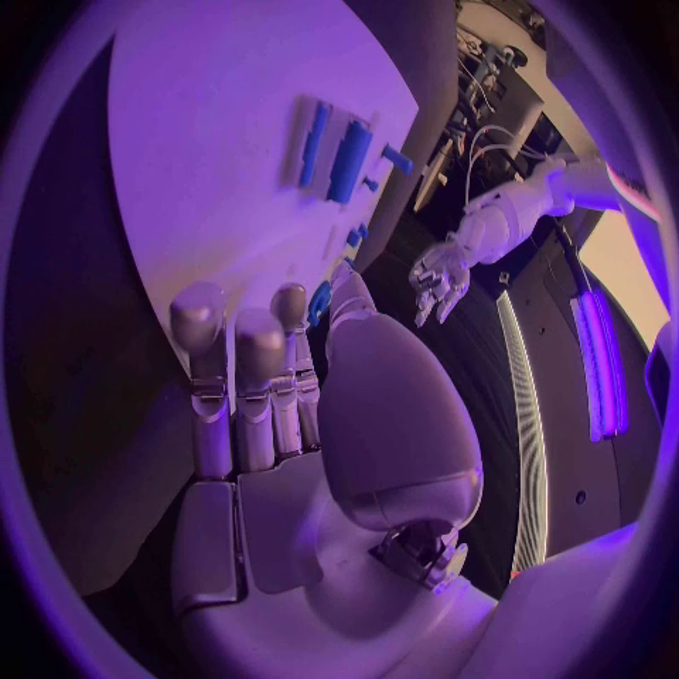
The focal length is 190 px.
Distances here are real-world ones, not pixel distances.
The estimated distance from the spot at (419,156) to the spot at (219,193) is 53 cm.
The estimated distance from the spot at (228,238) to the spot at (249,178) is 3 cm.
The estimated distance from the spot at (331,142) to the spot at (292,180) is 4 cm.
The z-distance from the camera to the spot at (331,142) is 11 cm.
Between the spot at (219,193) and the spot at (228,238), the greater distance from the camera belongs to the spot at (228,238).
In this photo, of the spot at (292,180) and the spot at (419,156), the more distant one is the spot at (419,156).
